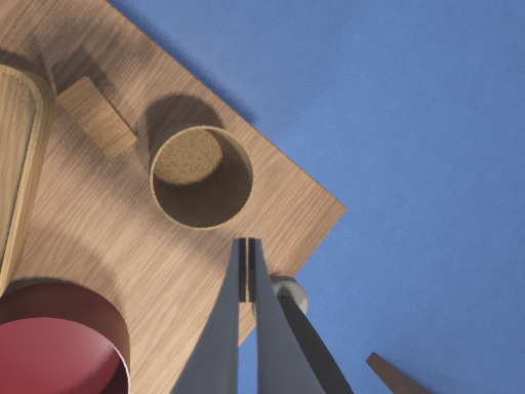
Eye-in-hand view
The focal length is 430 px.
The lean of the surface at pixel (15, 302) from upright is 0 degrees.
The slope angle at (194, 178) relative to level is 0 degrees.
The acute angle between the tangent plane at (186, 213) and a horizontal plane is 88 degrees.
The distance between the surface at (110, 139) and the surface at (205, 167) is 132mm.
